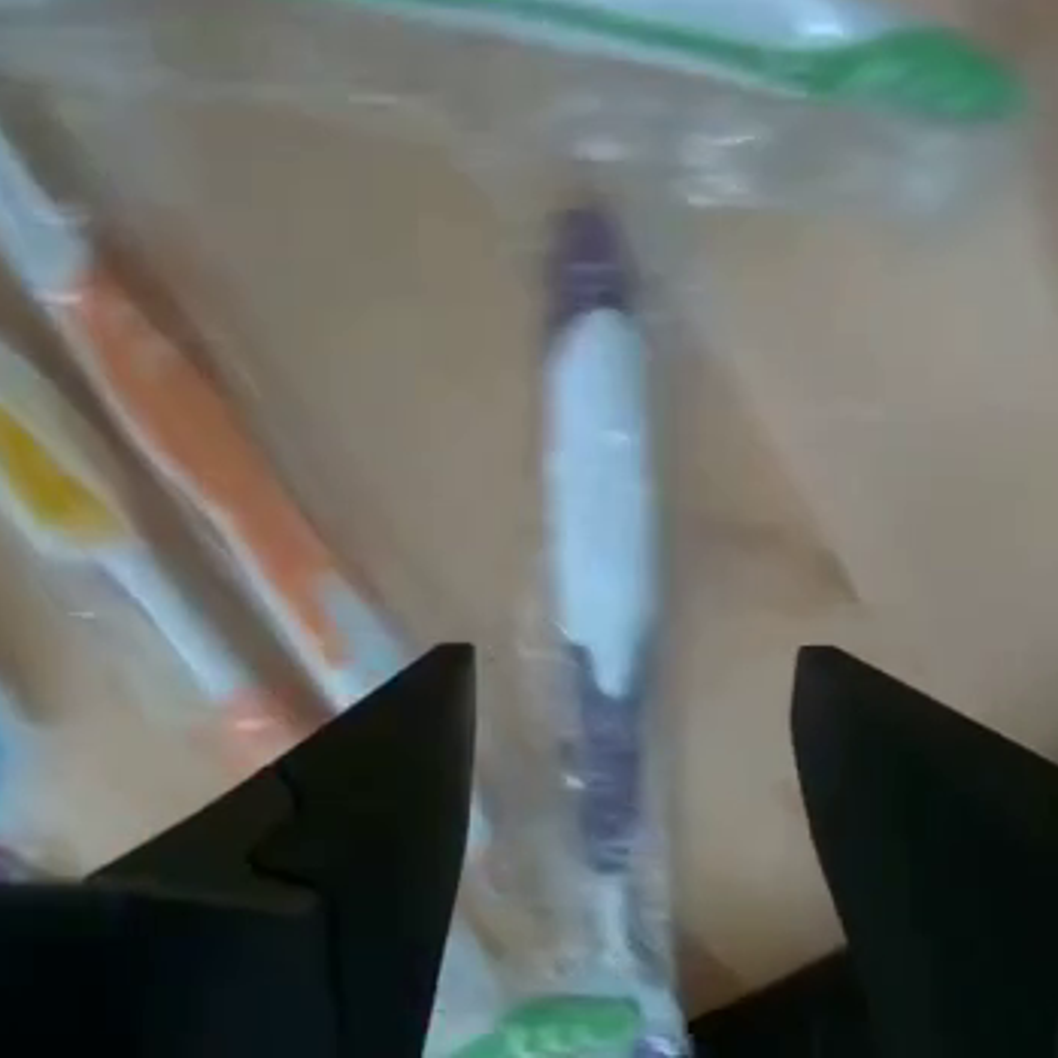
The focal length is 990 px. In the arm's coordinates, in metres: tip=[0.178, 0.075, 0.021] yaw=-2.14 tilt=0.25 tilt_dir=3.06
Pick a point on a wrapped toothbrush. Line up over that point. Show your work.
Wrapped toothbrush: pixel (598, 544)
Spot straight below the gripper: (588, 513)
Gap right in the image: about 0.001 m
Gap up in the image: about -0.005 m
Image right, in the arm's axes = (cos(yaw), sin(yaw)) = (cos(-2.14), sin(-2.14)) = (-0.539, -0.842)
Image up, in the arm's axes = (-sin(yaw), cos(yaw)) = (0.842, -0.539)
Move = gap right * image right + gap up * image up = 0.001 * (-0.539, -0.842) + (-0.005) * (0.842, -0.539) = (-0.005, 0.002) m
Goal = tip + move = (0.178, 0.075) + (-0.005, 0.002) = (0.173, 0.077) m
Distance to move = sqrt((-0.005)^2 + 0.002^2) = 0.005 m
Lined up before the move (within 0.02 m)? 0.005 < 0.02, so yes
